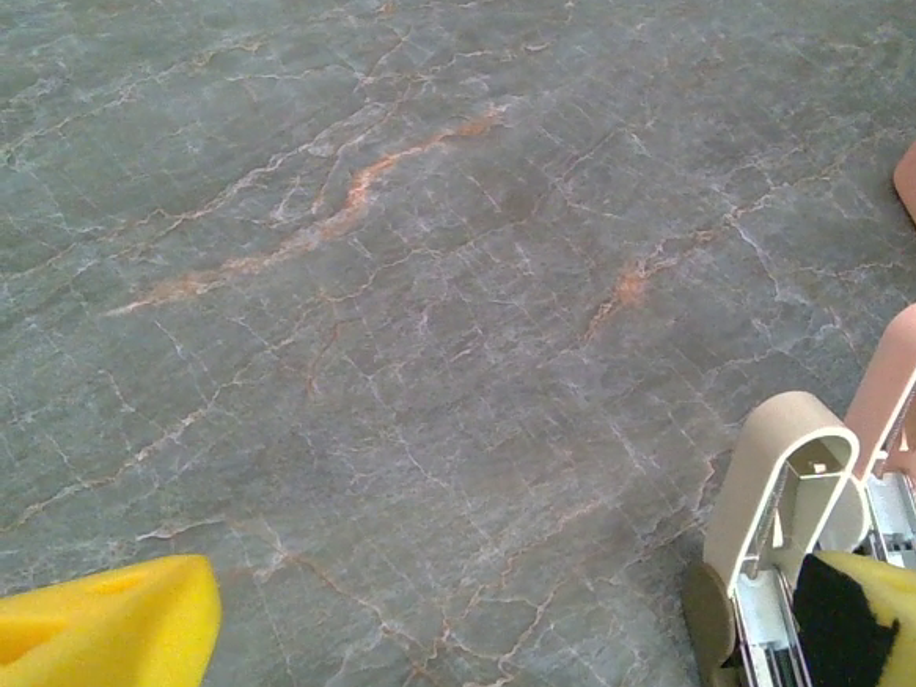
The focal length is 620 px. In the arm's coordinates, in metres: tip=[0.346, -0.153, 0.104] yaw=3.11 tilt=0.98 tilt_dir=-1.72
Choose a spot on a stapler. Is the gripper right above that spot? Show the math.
Stapler: pixel (794, 456)
Where the gripper would land: (452, 641)
Offset right in the image ≈ 0.077 m
Offset up in the image ≈ 0.036 m
Image right, in the arm's axes = (cos(yaw), sin(yaw)) = (cos(3.11), sin(3.11)) = (-1.000, 0.032)
Image up, in the arm's axes = (-sin(yaw), cos(yaw)) = (-0.032, -1.000)
Move = offset right × image right + offset up × image up = 0.077 × (-1.000, 0.032) + 0.036 × (-0.032, -1.000) = (-0.078, -0.034) m
Target = tip + move = (0.346, -0.153) + (-0.078, -0.034) = (0.268, -0.187) m
Length of the move = √((-0.078)² + (-0.034)²) = 0.085 m
Lined up (within 0.02 m)? 0.085 ≥ 0.02, so no
